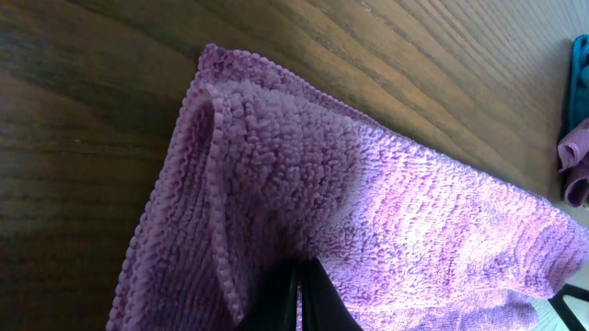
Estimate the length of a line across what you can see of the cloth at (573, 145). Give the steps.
True size ≈ 18.8 cm
Endpoints: (573, 47), (573, 205)
Size in the image = 205 - 47 = 158 px
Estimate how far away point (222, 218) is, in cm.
7.7
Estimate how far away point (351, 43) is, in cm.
11.2
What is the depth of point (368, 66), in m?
0.120
